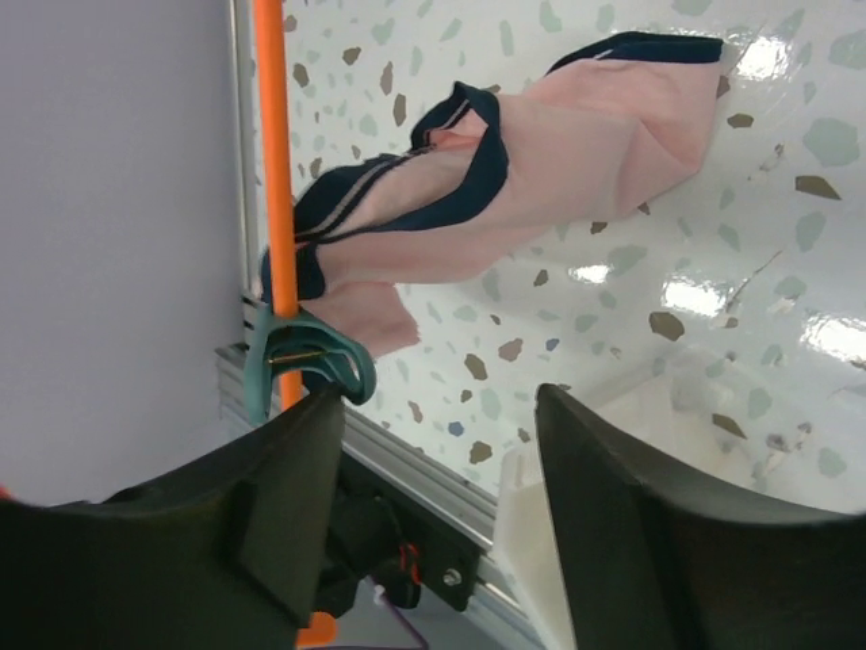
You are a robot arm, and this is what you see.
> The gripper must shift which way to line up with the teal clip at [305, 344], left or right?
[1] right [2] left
[2] left
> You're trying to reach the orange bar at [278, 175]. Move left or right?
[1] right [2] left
[2] left
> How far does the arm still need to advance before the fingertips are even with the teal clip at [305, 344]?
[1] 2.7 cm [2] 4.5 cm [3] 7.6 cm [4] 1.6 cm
[4] 1.6 cm
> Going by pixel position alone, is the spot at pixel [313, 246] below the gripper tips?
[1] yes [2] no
[2] no
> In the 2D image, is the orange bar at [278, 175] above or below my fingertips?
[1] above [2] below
[1] above
